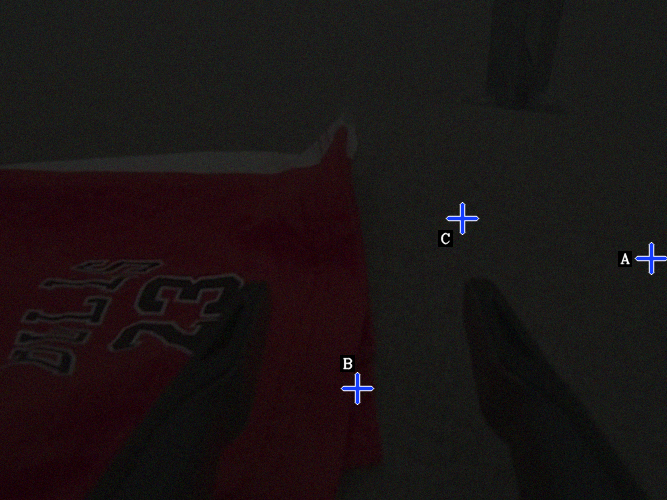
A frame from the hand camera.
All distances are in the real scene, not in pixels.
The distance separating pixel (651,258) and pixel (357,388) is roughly 11 centimetres.
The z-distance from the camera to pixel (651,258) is 15 centimetres.
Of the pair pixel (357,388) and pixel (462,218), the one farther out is pixel (462,218).
